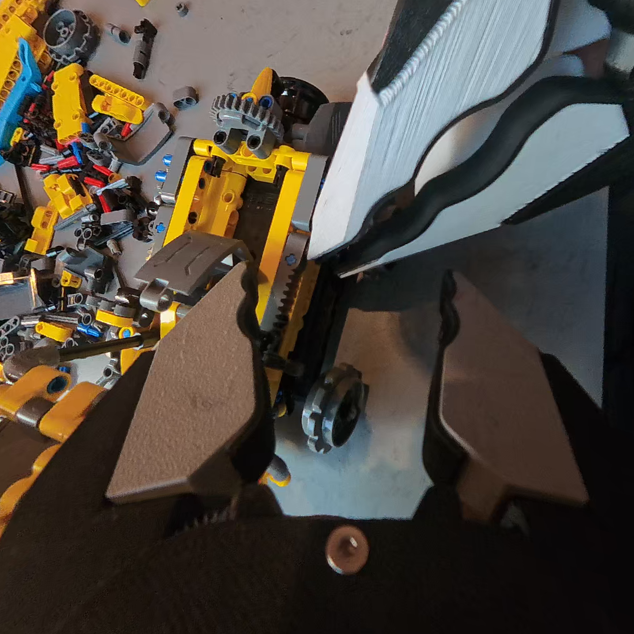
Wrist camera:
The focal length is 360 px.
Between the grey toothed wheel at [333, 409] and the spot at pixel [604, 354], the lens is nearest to the grey toothed wheel at [333, 409].
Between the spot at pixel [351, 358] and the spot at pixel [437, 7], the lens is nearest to the spot at pixel [437, 7].
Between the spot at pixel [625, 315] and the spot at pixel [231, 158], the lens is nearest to the spot at pixel [231, 158].
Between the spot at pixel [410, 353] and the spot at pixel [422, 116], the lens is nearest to the spot at pixel [422, 116].
